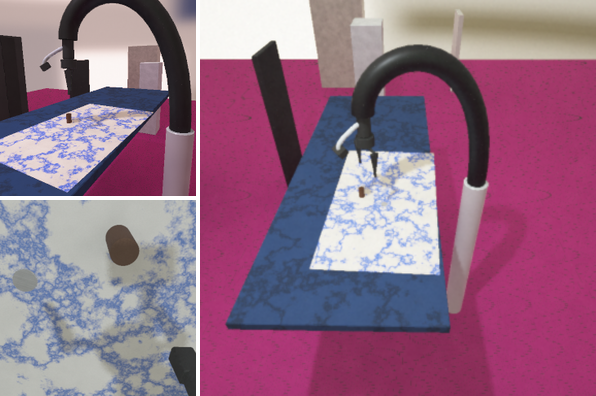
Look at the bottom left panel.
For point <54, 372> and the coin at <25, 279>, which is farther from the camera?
point <54, 372>
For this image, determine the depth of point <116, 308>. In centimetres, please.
about 26.6 cm
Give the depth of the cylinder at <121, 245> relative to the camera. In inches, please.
about 7.6 in
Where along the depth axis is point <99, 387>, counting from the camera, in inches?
about 12.8 in
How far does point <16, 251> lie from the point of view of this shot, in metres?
about 0.229 m
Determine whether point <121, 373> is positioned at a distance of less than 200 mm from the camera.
no
